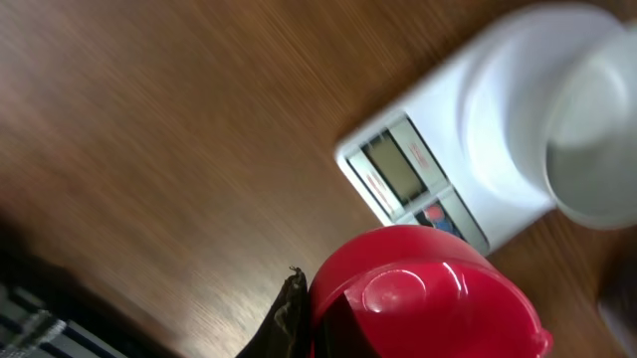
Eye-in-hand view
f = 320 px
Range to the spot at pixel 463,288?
4.1 inches

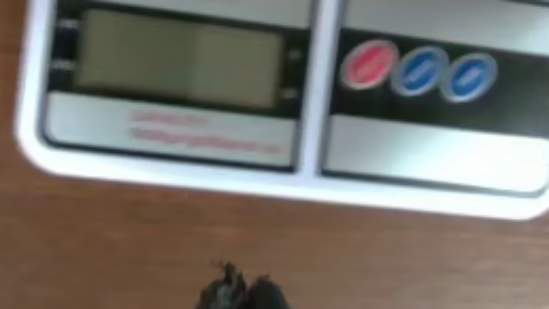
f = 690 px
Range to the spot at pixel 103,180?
7.6 inches

